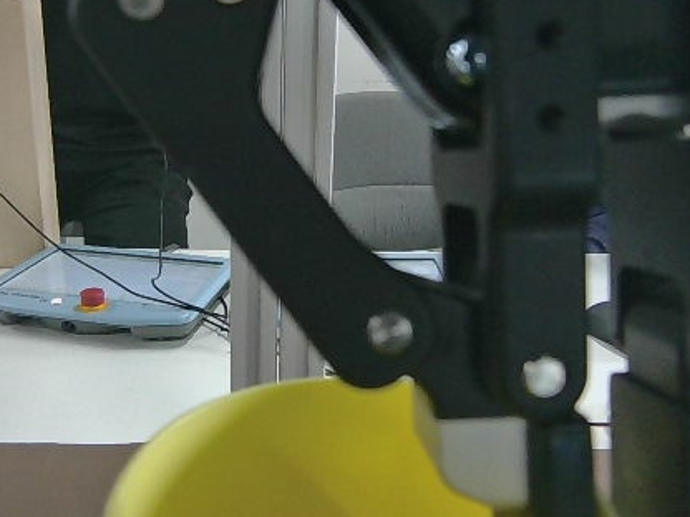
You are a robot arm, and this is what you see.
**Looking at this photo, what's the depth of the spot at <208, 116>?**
10.8 cm

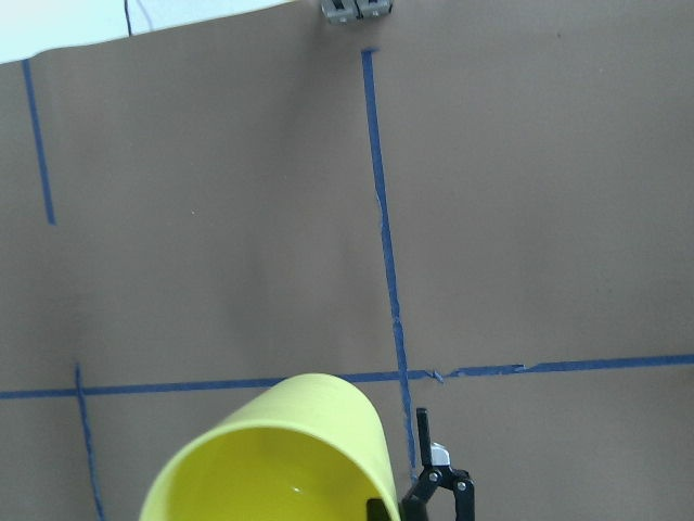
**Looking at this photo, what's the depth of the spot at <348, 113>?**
52.4 cm

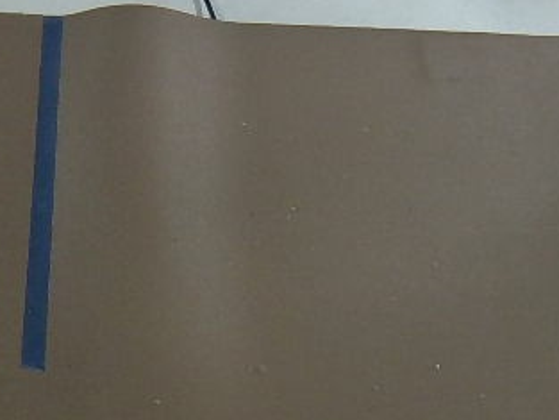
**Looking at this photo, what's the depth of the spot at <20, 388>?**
37.3 cm

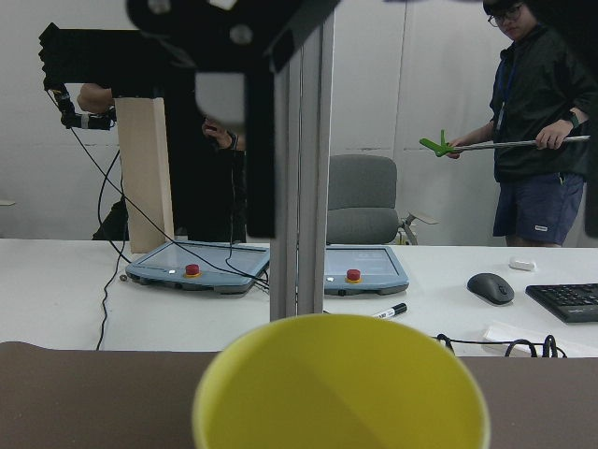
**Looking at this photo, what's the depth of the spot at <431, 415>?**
15.2 cm

